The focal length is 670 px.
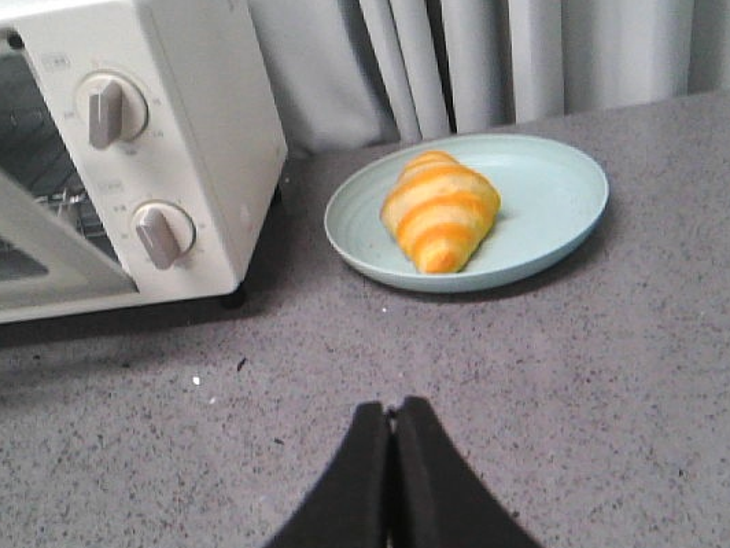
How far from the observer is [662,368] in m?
0.334

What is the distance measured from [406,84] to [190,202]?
0.971 feet

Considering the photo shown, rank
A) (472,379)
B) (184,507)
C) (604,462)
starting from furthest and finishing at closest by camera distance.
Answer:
1. (472,379)
2. (184,507)
3. (604,462)

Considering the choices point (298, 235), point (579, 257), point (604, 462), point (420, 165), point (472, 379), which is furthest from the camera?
point (298, 235)

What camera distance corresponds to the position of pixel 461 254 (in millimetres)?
429

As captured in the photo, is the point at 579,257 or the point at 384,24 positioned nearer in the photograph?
the point at 579,257

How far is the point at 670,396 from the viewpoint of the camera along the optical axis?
0.319 metres

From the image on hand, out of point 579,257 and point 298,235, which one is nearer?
point 579,257

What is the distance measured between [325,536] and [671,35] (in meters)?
0.645

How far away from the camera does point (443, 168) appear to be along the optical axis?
462mm

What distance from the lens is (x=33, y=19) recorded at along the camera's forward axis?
0.344 metres

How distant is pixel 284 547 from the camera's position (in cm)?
7.3

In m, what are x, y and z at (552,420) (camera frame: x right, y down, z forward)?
(0.090, 0.071, 0.321)

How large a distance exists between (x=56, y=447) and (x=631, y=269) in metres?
0.345

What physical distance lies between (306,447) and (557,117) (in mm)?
412

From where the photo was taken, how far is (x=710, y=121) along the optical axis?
546mm

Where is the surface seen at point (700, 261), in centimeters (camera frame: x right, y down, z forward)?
(20.3, -0.7, 39.9)

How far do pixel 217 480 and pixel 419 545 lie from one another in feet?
0.926

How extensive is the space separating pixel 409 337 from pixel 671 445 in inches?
6.07

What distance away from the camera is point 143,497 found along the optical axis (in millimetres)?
335

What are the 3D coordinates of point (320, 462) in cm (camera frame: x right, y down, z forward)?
(-2.2, 9.2, 33.0)

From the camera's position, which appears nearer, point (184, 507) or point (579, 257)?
point (184, 507)

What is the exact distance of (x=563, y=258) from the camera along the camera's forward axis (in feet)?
1.409
